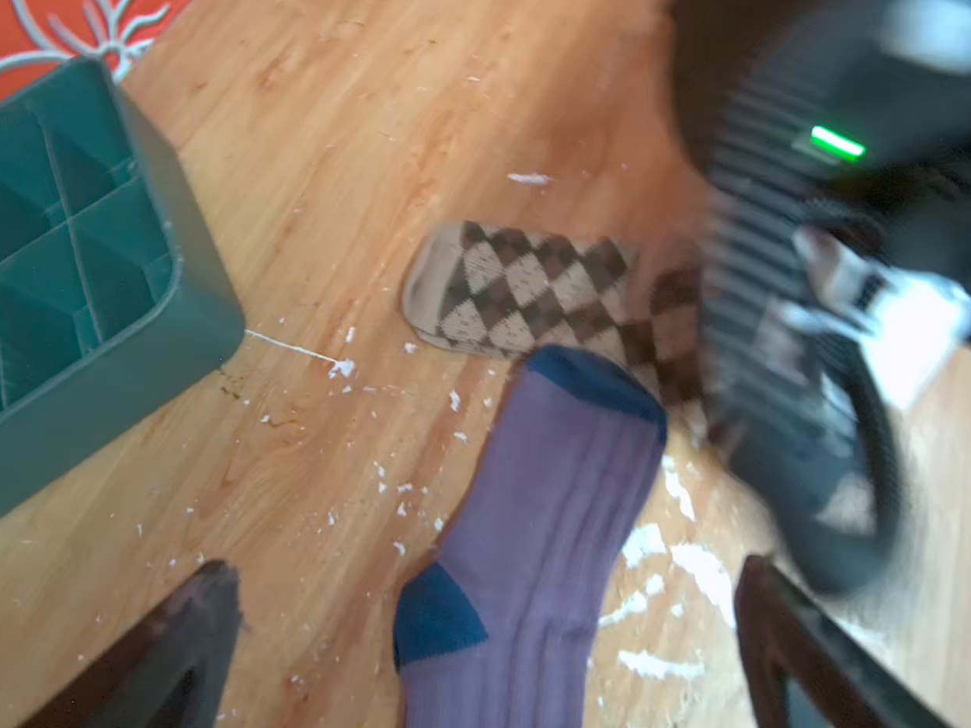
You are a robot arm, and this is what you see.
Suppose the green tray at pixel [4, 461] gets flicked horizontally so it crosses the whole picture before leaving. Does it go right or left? right
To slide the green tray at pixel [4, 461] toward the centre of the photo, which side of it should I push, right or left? left
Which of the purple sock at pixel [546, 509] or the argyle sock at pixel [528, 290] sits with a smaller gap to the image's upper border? the argyle sock
